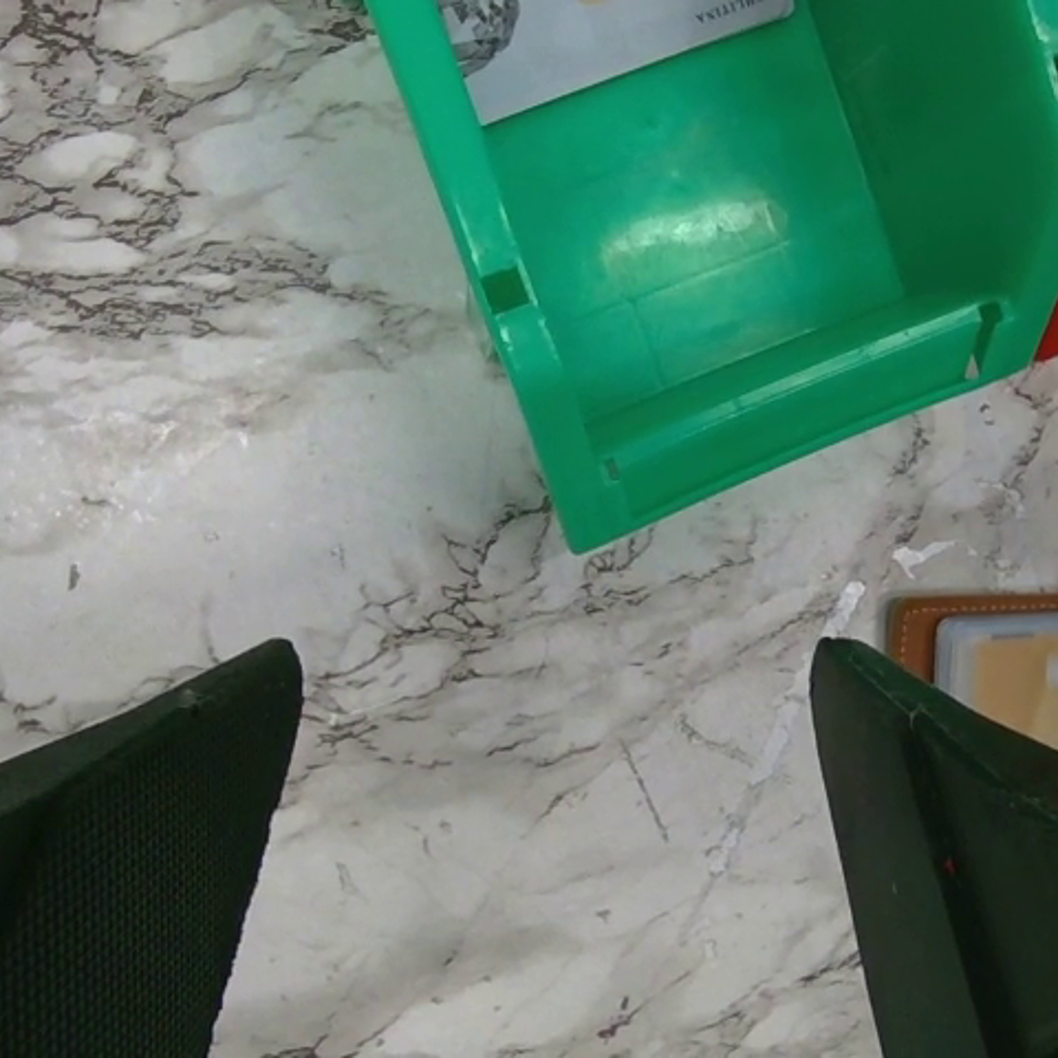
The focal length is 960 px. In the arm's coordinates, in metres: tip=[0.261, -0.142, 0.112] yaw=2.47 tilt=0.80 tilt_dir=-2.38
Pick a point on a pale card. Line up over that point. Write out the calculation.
Pale card: pixel (607, 45)
Spot straight below the gripper: (518, 578)
Offset right in the image ≈ 0.023 m
Offset up in the image ≈ 0.130 m
Image right, in the arm's axes = (cos(yaw), sin(yaw)) = (cos(2.47), sin(2.47)) = (-0.783, 0.622)
Image up, in the arm's axes = (-sin(yaw), cos(yaw)) = (-0.622, -0.783)
Move = offset right · image right + offset up · image up = 0.023 · (-0.783, 0.622) + 0.130 · (-0.622, -0.783) = (-0.099, -0.087) m
Target = tip + move = (0.261, -0.142) + (-0.099, -0.087) = (0.162, -0.229) m
Distance to move = √((-0.099)² + (-0.087)²) = 0.132 m
Lined up before moving (within 0.02 m)? 0.132 ≥ 0.02, so no
